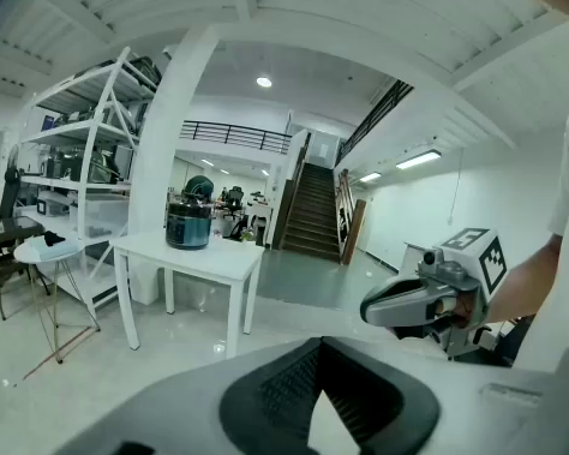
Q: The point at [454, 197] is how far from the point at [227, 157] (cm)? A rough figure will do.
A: About 772cm.
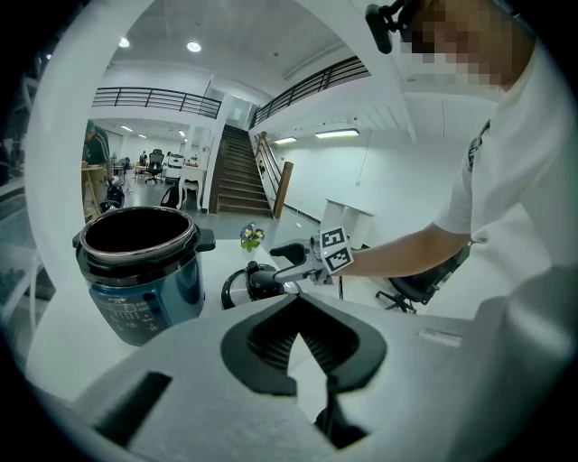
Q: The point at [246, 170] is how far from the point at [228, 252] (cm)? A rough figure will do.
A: About 360cm.
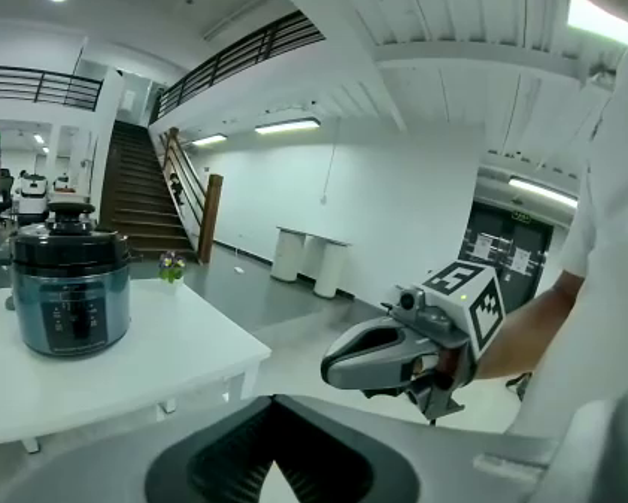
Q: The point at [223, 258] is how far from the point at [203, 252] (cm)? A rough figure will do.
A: About 52cm.
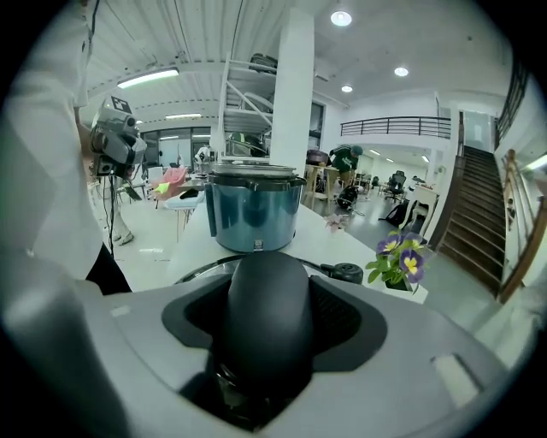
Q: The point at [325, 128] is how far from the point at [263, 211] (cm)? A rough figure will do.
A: About 750cm.
